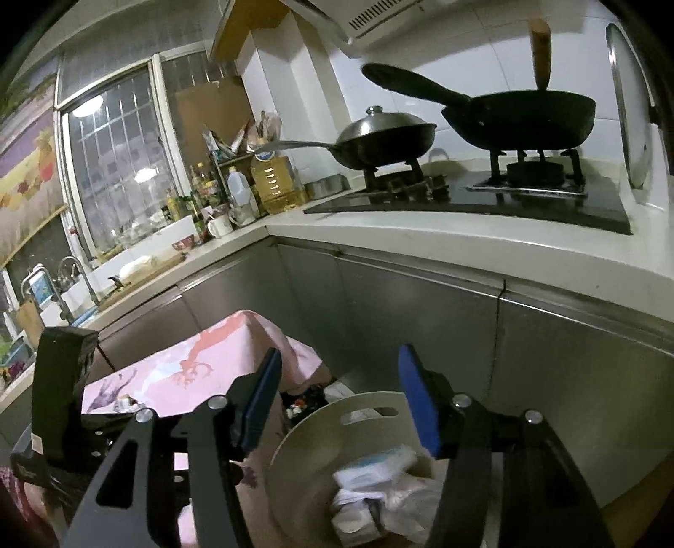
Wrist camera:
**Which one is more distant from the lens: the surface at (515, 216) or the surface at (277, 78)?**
I think the surface at (277, 78).

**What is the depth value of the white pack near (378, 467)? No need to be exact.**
It's 256 mm away.

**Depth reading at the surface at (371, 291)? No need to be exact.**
Close to 501 mm.

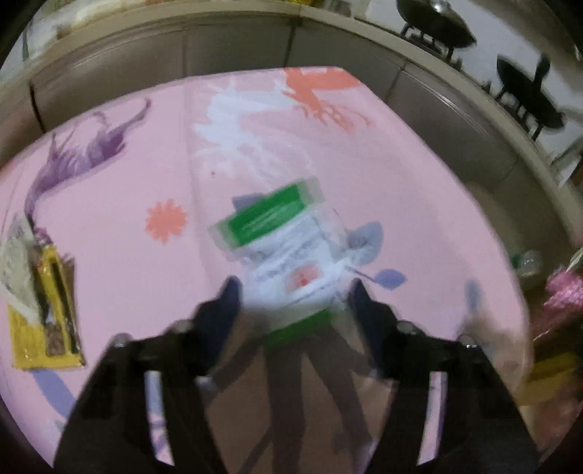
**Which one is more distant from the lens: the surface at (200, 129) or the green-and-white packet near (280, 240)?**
I think the surface at (200, 129).

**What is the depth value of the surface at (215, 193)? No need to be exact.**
It's 149 mm away.

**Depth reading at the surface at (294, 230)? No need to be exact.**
Close to 132 mm.

